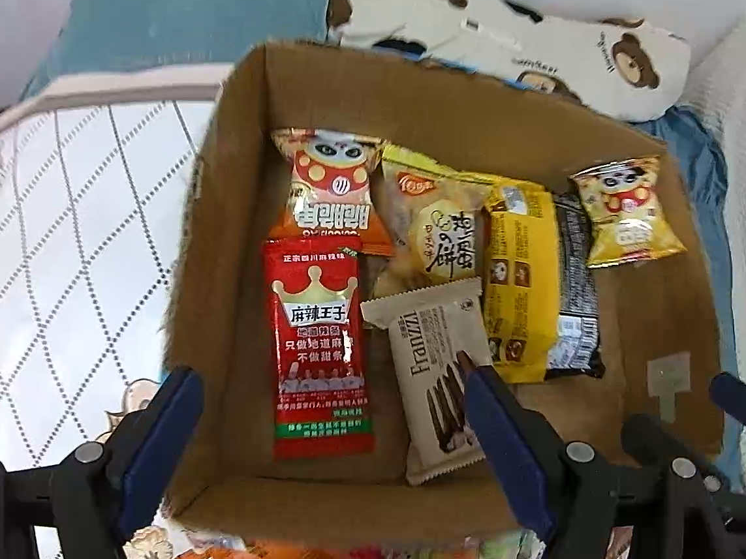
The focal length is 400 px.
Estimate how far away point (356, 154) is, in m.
0.253
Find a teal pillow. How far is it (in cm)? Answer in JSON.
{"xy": [199, 6], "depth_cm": 75.7}
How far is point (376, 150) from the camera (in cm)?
26.3
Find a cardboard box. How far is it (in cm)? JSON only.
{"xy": [656, 327], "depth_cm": 24.2}
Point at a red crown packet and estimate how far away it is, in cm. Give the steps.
Position in the image: (320, 347)
Edge pixels: (310, 232), (324, 455)
Size in the image = √((324 − 310)² + (455 − 232)²) = 223 px
True size ≈ 13.8 cm
Depth = focal length × true size ÷ size in the image = 400 × 13.8 ÷ 223 = 24.8 cm
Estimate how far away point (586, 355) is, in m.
0.246
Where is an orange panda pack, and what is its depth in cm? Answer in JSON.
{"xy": [333, 196], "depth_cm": 24.5}
